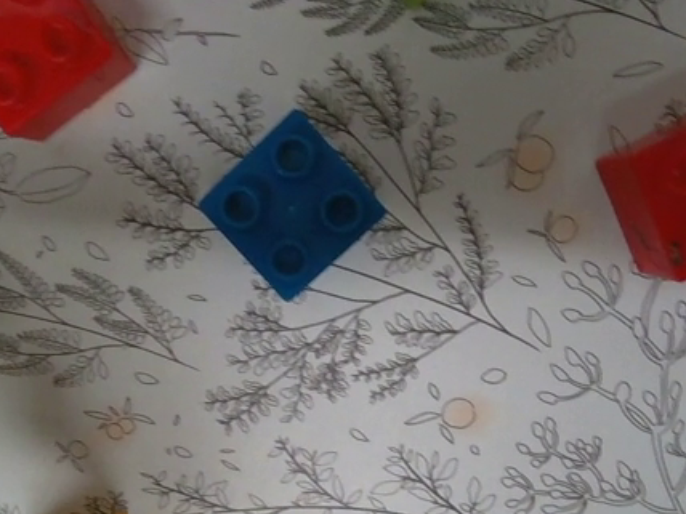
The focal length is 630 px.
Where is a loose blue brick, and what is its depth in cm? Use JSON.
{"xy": [290, 200], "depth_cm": 14.2}
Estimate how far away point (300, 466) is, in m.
0.178
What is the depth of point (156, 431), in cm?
17.8
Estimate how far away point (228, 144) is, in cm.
15.8
